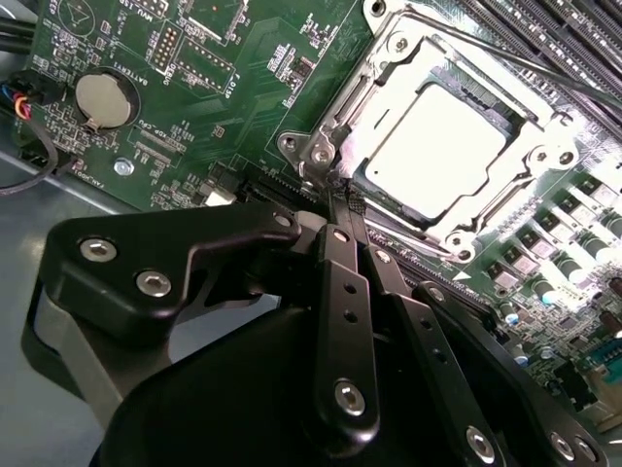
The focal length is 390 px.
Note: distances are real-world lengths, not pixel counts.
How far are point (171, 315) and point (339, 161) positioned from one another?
98 mm

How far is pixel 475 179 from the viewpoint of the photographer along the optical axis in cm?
15.0

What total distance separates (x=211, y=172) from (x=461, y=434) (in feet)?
0.42

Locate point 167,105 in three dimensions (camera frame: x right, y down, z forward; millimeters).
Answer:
(-54, -48, 146)

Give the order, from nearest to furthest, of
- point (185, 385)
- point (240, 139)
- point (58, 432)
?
point (185, 385)
point (240, 139)
point (58, 432)

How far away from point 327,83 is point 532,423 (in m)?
0.12

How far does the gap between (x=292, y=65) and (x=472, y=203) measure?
3.51 inches

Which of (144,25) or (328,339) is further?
(144,25)

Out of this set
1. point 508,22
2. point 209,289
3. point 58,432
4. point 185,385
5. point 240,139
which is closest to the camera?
point 185,385

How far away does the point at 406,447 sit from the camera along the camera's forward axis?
0.07 metres

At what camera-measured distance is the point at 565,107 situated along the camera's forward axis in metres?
0.14

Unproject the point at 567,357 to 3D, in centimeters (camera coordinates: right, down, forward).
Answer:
(14.2, 6.9, 20.9)

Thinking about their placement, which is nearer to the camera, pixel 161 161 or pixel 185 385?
pixel 185 385

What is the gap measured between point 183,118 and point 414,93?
8.7cm

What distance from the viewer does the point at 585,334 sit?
0.20 metres

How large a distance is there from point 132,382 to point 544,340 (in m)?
0.21

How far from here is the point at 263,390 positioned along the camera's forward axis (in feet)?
0.22

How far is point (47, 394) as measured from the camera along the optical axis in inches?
9.79

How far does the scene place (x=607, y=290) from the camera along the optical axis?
0.605ft

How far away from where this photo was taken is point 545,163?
0.483 feet

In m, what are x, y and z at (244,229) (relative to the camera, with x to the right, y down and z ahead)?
(-0.017, -0.001, 0.098)

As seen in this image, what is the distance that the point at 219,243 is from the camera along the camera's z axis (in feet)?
0.29

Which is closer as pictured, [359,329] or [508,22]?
[359,329]
